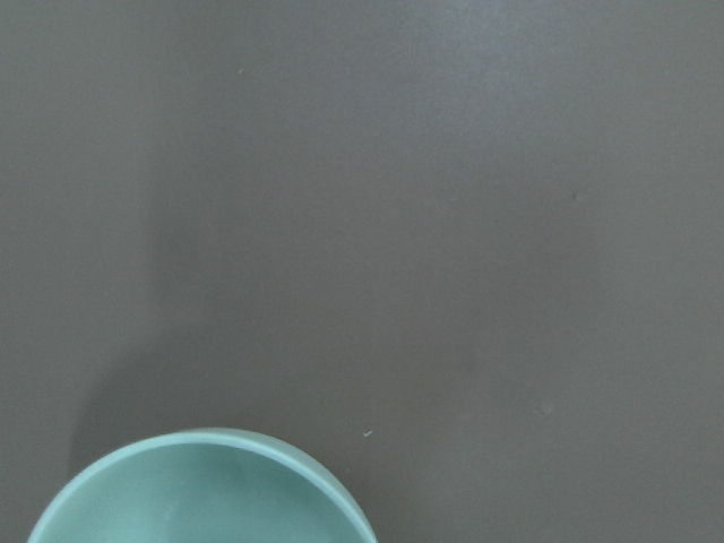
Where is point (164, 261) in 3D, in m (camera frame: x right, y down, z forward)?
(-0.089, -0.004, 0.235)

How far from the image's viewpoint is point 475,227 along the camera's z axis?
229mm

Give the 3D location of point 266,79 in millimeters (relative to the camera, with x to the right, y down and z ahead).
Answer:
(-43, -85, 234)

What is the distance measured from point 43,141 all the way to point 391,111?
0.522 ft

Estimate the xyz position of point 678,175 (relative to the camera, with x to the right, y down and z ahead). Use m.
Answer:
(0.136, -0.041, 0.226)

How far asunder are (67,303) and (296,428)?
4.66 inches

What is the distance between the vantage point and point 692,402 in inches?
8.87

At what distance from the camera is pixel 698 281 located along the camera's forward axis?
0.225m

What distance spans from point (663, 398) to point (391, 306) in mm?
124

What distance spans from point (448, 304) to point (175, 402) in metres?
0.129

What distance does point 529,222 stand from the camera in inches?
8.98

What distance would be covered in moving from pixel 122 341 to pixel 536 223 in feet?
0.628

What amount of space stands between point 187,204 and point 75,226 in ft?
0.173

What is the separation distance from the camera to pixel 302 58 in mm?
233

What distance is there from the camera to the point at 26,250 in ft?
0.781

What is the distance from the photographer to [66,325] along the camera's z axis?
0.237 metres

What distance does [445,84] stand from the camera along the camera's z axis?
0.230m

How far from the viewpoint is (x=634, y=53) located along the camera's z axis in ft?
0.743
